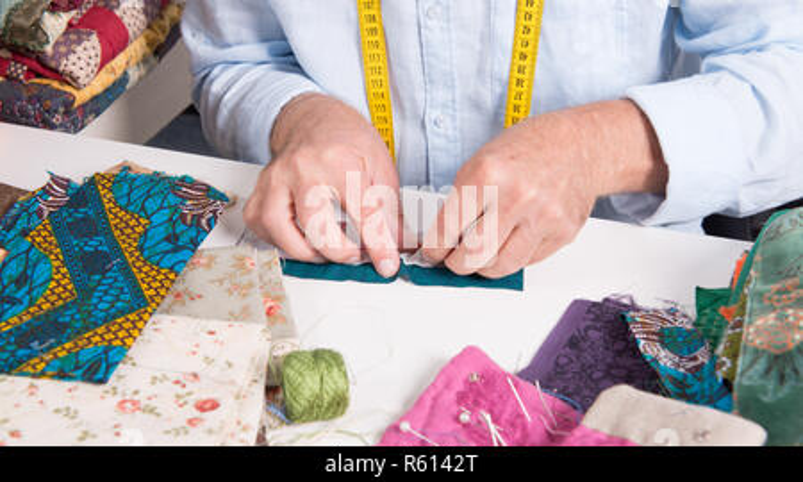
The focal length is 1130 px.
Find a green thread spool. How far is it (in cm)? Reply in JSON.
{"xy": [314, 386], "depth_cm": 62.9}
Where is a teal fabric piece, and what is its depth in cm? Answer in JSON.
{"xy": [402, 274], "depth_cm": 74.3}
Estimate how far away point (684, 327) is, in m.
0.688
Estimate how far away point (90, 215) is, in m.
0.750
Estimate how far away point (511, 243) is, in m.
0.714
